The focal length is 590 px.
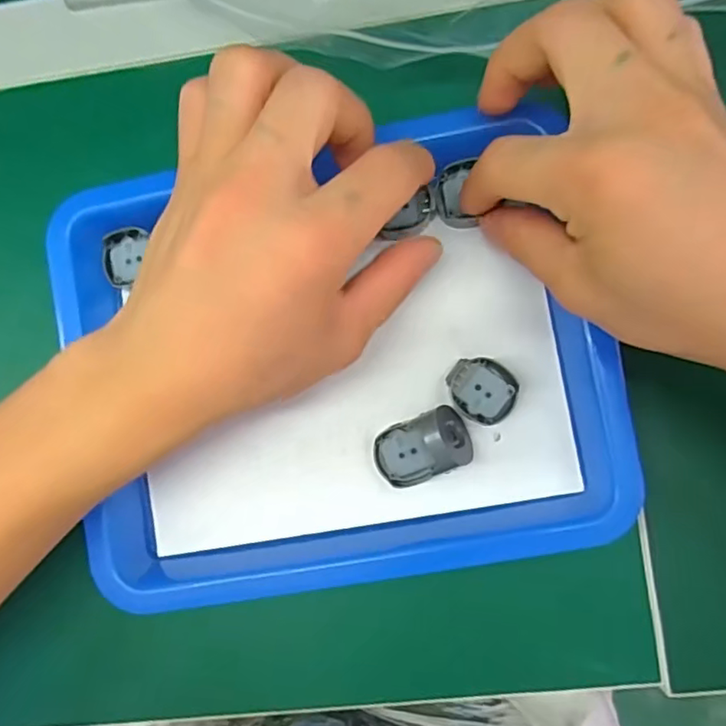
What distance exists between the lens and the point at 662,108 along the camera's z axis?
167 millimetres

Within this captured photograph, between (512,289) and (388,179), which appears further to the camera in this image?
(512,289)

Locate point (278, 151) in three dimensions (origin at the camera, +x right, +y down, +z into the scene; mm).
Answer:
(-25, -63, 175)

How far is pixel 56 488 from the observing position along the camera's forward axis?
0.190 meters

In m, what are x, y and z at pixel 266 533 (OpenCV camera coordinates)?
(-0.042, 0.074, 0.257)

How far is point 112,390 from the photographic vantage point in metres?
0.192

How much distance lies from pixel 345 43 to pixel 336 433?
0.168 m

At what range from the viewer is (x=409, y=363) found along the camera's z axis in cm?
25.1

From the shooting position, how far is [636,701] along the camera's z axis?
939 mm

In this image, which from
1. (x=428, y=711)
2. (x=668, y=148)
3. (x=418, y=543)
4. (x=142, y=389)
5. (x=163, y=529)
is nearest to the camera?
(x=668, y=148)

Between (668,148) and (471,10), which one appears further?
(471,10)

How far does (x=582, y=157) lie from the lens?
0.167 meters

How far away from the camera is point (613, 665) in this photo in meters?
0.251

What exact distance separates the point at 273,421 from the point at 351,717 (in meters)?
0.150

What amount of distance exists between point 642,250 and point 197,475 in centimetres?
19.5

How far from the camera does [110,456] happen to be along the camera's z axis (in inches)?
7.58

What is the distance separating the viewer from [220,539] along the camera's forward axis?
0.256m

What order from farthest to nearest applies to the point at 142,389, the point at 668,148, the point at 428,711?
the point at 428,711 → the point at 142,389 → the point at 668,148

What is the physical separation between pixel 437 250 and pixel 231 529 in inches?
5.79

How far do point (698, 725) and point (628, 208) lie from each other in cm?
106.2

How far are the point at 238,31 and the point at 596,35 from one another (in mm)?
157

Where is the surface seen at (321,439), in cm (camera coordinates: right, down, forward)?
(-1.8, 3.3, 25.4)
